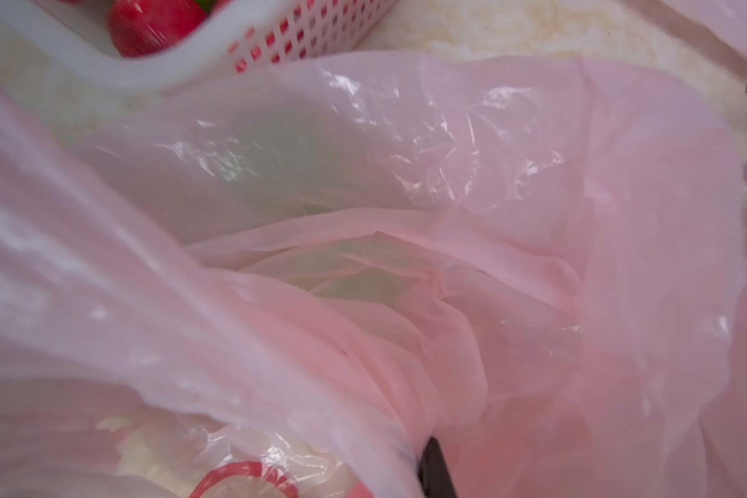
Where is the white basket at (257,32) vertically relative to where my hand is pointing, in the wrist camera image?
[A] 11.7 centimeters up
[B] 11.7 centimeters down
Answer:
[A] 11.7 centimeters up
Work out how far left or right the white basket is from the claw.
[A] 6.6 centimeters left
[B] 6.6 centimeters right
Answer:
[A] 6.6 centimeters left
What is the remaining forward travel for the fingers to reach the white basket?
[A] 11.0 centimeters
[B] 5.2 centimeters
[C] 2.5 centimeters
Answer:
[A] 11.0 centimeters
